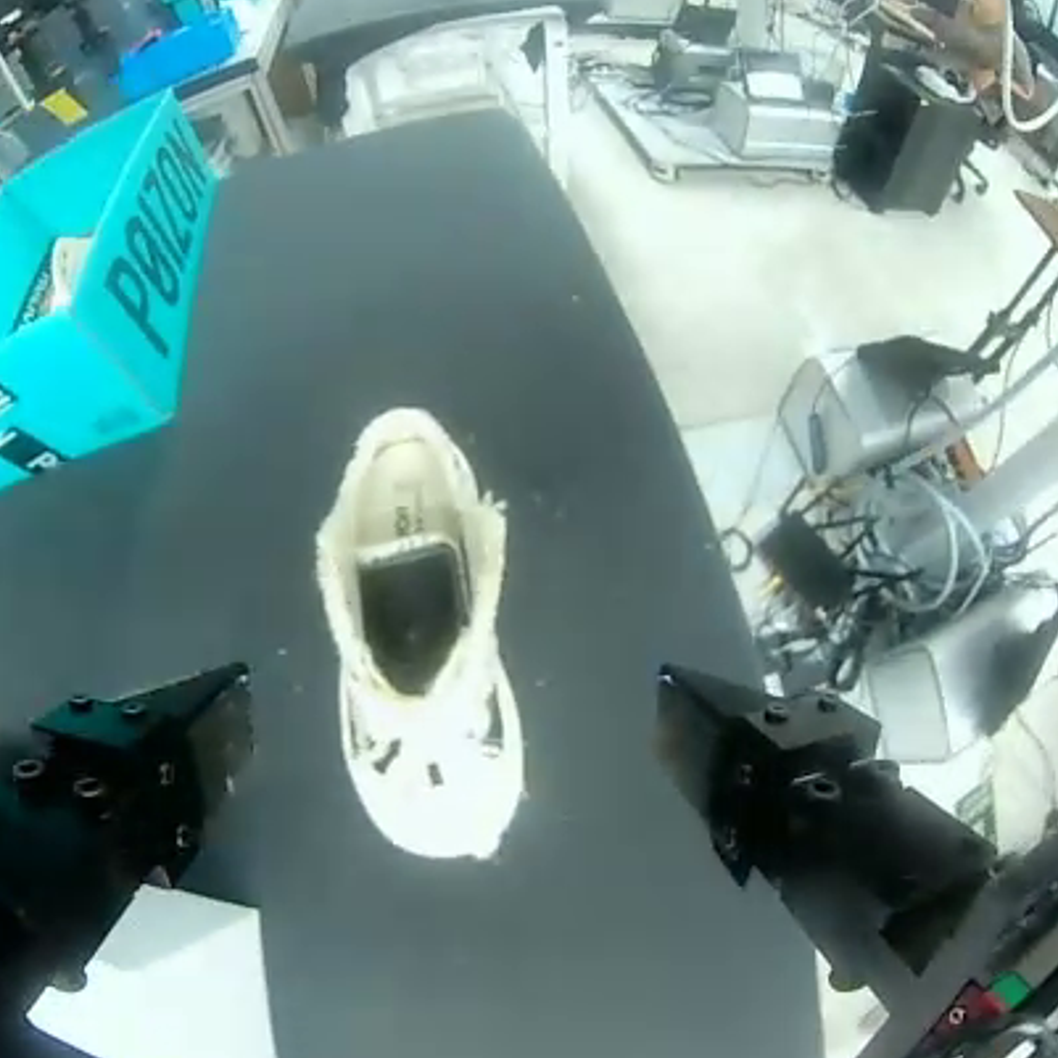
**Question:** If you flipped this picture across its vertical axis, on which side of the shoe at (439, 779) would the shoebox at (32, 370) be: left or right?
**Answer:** right

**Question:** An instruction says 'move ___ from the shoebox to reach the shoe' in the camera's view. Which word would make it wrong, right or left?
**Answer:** left

